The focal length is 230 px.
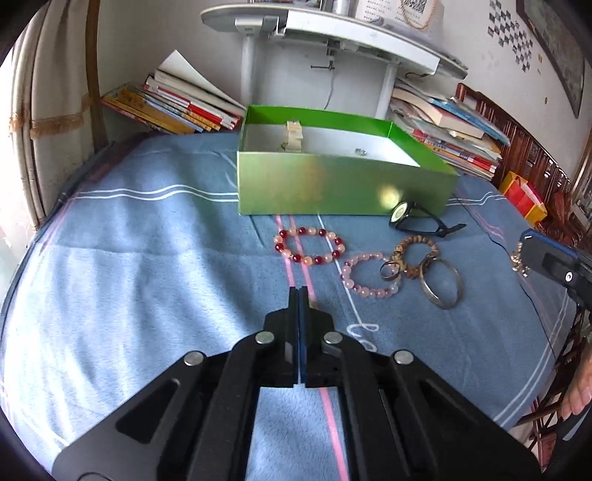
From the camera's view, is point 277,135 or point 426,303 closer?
point 426,303

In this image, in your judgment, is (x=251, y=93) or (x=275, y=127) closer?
(x=275, y=127)

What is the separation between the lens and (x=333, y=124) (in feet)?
1.220

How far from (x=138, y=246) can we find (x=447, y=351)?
305mm

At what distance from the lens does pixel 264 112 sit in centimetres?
33.7

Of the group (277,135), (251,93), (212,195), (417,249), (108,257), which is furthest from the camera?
(251,93)

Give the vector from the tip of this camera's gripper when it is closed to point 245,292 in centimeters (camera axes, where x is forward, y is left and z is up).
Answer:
(4.2, 4.0, -1.0)

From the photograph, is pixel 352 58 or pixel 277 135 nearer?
pixel 277 135

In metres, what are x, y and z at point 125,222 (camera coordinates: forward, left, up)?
(0.206, 0.195, 0.014)

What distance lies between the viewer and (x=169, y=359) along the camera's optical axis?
0.123 m

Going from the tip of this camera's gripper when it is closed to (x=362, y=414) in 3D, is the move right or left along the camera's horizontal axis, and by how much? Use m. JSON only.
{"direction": "right", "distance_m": 0.017}

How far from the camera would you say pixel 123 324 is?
131mm

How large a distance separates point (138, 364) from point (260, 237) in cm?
16.0

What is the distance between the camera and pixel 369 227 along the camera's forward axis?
9.86 inches

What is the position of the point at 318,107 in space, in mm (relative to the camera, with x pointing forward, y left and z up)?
(545, -60, 346)

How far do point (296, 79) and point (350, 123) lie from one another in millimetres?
240

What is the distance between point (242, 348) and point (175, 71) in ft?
1.419

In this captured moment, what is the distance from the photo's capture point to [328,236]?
8.99 inches

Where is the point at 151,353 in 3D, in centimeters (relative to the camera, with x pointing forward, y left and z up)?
(12.3, 10.3, -8.5)

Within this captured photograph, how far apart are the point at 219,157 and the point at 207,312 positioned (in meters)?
0.260

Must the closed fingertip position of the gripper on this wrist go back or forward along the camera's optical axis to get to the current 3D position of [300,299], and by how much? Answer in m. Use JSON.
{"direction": "back", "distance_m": 0.018}

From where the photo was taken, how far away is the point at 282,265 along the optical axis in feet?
0.652

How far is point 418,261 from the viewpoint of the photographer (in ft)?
0.720

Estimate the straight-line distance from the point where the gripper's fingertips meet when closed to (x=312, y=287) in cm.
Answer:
5.7

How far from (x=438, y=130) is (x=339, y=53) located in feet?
1.011

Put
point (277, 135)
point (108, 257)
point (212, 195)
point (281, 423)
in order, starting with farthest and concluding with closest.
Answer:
1. point (277, 135)
2. point (212, 195)
3. point (108, 257)
4. point (281, 423)

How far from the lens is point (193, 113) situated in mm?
361
